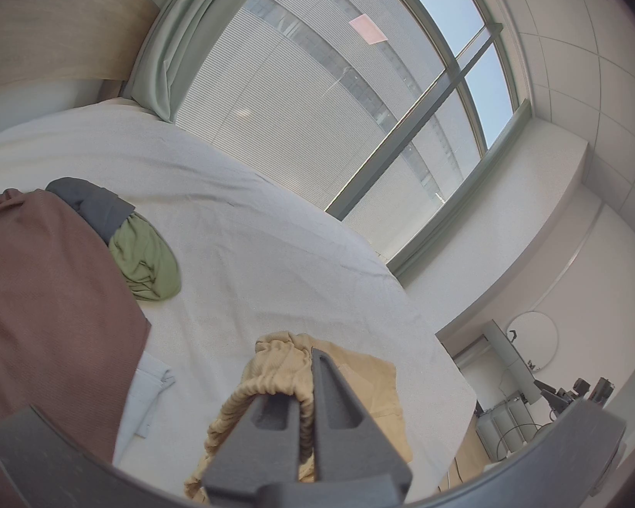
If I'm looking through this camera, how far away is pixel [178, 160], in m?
approx. 0.513m
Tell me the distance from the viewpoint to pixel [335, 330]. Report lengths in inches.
approx. 18.1in
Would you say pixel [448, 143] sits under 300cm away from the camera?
yes
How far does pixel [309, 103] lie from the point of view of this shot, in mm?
approx. 1060mm
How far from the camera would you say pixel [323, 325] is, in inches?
approx. 17.4in
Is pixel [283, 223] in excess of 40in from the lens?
no
